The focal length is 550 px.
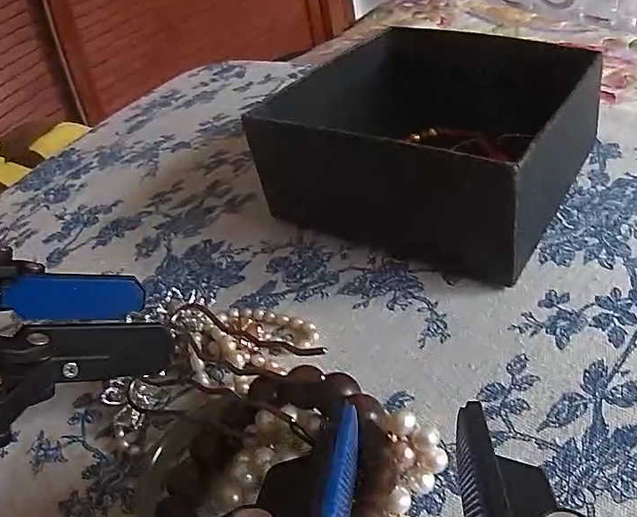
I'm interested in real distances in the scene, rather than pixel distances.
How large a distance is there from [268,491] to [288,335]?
119mm

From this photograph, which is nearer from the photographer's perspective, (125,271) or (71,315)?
(71,315)

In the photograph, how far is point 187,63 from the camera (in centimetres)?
109.8

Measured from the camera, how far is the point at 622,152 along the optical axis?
0.261 m

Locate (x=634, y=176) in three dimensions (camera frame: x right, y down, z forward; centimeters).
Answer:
(15.8, -4.4, 24.4)

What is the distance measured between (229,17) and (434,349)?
114.6 centimetres

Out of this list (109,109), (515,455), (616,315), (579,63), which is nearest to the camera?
(515,455)

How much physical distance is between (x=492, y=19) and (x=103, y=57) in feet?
3.108

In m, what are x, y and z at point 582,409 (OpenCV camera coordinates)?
(0.084, 0.049, 0.157)

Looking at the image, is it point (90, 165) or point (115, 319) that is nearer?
point (115, 319)

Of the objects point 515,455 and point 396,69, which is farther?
point 396,69

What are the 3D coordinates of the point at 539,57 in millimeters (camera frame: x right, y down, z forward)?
(111, -106, 255)

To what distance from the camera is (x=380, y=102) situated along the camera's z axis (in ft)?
1.031

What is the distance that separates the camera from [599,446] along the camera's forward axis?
0.146 meters

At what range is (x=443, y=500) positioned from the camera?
0.482 feet

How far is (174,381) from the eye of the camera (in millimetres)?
197

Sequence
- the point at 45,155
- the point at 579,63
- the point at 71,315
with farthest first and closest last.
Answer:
1. the point at 45,155
2. the point at 579,63
3. the point at 71,315

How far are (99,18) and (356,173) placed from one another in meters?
0.903

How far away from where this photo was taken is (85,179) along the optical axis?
0.371 metres

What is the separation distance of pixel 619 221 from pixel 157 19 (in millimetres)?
1020

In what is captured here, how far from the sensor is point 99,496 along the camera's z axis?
17.2 cm

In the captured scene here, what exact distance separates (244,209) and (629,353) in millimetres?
199

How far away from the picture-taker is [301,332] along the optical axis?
209mm
